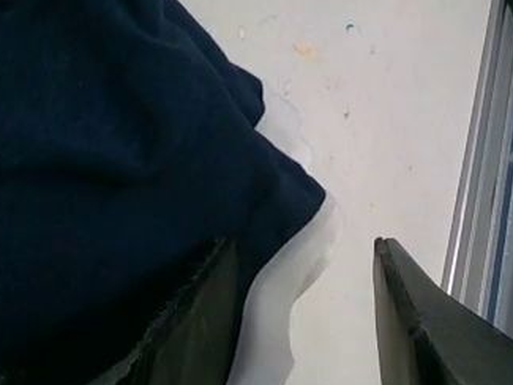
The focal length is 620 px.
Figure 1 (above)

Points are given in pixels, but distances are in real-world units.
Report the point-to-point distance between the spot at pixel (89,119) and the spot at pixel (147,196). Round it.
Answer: 2 centimeters.
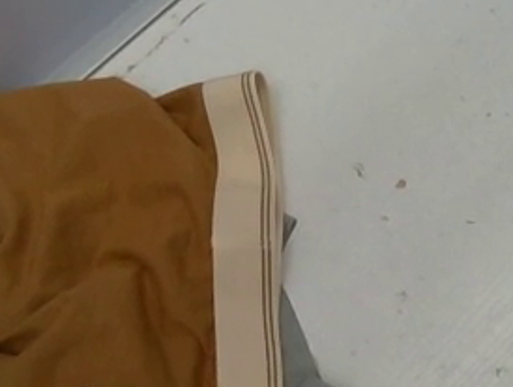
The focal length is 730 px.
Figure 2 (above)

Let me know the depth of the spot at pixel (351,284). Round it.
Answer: 41 centimeters.
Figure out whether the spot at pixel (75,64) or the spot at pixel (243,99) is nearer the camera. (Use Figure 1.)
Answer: The spot at pixel (75,64).
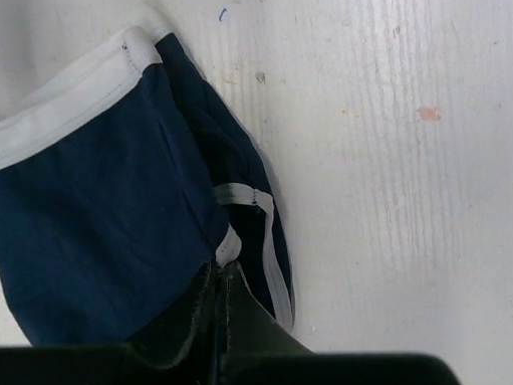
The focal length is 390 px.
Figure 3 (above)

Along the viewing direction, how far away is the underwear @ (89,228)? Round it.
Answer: 17 centimeters.
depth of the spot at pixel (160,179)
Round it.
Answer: 17 centimeters.
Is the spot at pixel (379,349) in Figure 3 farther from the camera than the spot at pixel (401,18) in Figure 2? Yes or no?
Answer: No.
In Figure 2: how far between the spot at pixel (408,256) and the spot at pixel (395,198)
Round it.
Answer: 4 centimeters.
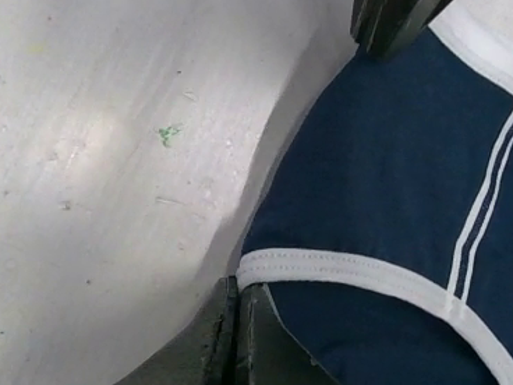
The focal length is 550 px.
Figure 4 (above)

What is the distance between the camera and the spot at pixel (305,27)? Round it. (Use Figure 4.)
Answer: 17 centimeters.
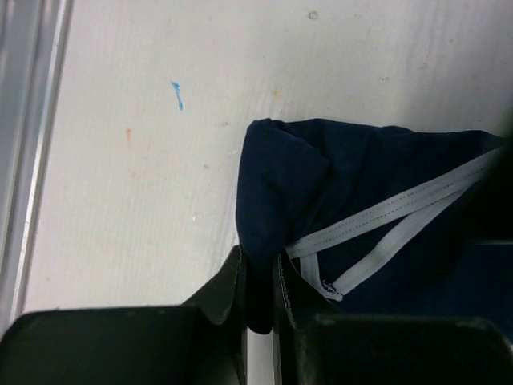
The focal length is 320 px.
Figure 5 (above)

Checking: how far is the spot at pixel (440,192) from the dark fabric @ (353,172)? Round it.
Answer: 4 centimeters.
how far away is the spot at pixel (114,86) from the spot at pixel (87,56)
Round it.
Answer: 3 centimeters.
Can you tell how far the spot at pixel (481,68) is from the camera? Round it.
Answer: 13 centimeters.
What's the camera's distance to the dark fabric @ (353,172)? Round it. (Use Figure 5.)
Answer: 14 centimeters.
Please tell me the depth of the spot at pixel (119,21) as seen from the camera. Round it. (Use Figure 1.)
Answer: 10 centimeters.
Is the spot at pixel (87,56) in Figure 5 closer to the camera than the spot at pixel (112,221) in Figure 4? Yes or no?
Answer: No.
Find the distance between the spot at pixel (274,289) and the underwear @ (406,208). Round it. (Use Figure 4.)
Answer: 5 centimeters.
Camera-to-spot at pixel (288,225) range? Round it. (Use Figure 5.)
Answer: 14 centimeters.
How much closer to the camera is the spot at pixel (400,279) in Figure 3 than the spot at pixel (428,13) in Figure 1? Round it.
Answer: 9 centimeters.
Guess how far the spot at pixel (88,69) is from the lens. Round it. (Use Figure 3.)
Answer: 17 centimeters.
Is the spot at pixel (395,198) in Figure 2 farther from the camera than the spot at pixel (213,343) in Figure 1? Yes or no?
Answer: Yes.
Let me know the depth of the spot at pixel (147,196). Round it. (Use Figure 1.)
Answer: 12 centimeters.
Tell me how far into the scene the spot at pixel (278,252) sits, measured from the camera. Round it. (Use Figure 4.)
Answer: 15 centimeters.
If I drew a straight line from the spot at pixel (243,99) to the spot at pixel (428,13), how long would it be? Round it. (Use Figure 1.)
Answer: 17 centimeters.
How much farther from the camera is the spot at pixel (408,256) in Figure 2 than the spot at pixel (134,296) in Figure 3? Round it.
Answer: 24 centimeters.
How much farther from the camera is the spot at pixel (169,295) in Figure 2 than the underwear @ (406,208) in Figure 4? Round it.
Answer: 25 centimeters.
